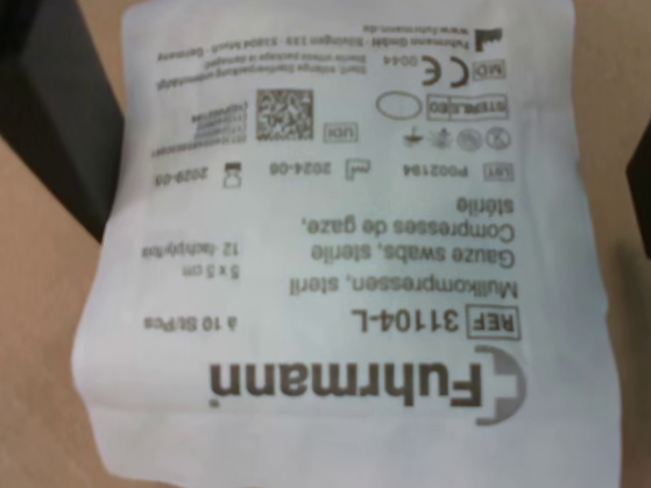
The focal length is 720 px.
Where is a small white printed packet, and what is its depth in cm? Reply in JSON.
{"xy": [356, 269], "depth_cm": 9.5}
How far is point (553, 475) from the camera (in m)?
0.095
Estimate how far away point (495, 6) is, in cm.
11.5
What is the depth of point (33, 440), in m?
0.116
